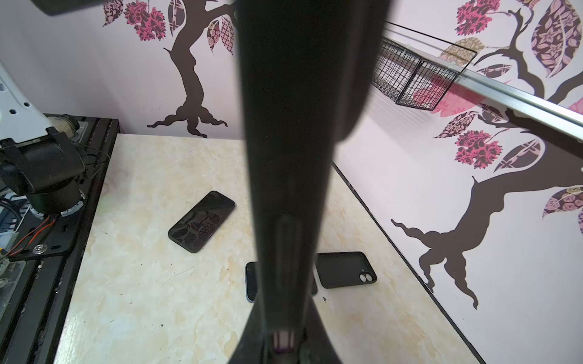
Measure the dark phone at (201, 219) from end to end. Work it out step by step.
Physical size ≈ 14.8 cm
Edges: (180, 245), (222, 194)
Apparent size = √((222 − 180)² + (245 − 194)²) = 66 px
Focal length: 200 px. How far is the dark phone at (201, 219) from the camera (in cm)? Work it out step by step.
Distance from the camera = focal length × physical size / apparent size = 200 × 14.8 / 66 = 44.8 cm
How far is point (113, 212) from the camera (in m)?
0.414
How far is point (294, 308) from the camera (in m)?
0.053
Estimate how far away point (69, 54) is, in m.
0.497
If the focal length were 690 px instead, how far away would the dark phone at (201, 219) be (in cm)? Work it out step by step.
Distance from the camera = focal length × physical size / apparent size = 690 × 14.8 / 66 = 154.7 cm
